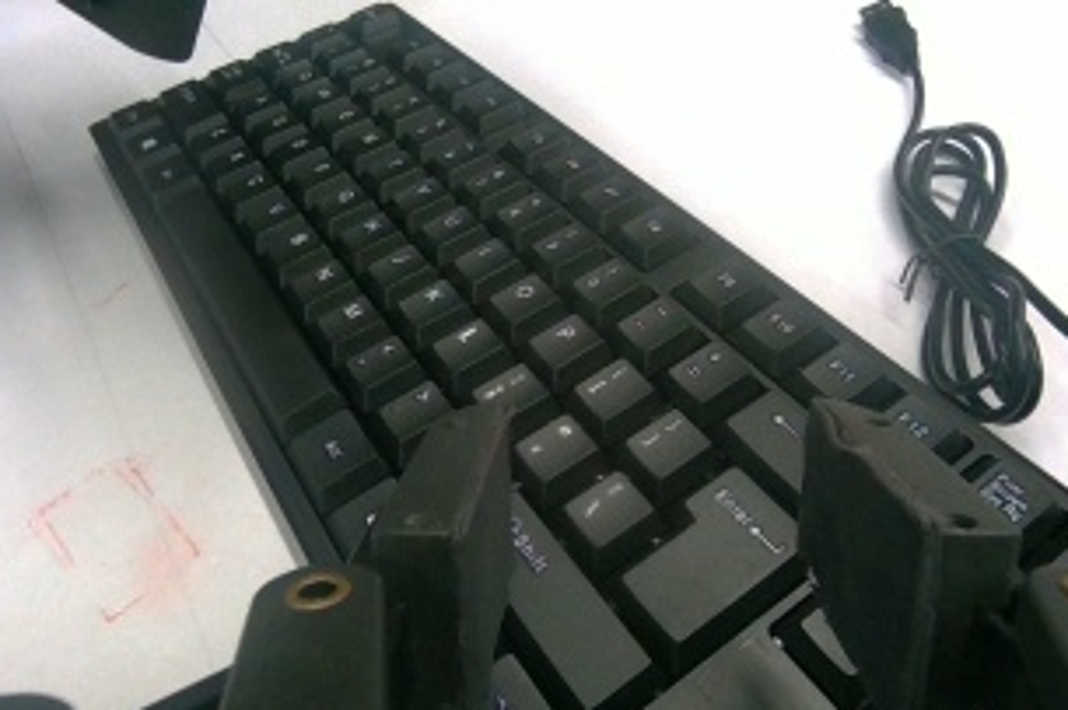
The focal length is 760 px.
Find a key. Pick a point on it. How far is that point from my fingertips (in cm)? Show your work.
Where the fingertips would meet: at (650, 462), depth ≈ 11.2 cm
Key: at (723, 568), depth ≈ 14.0 cm
Forward = object depth - fingertip depth = 14.0 - 11.2 = 2.8 cm
Right of the fingertips ≈ 1.6 cm
Down from the fingertips ≈ 2.1 cm
Distance = sqrt(forward^2 + right^2 + down^2) = sqrt(2.8^2 + 1.6^2 + 2.1^2) = 3.8 cm
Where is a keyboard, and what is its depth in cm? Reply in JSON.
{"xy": [425, 264], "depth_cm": 20.2}
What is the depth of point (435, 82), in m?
0.264
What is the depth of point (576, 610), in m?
0.139
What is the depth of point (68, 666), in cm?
16.1
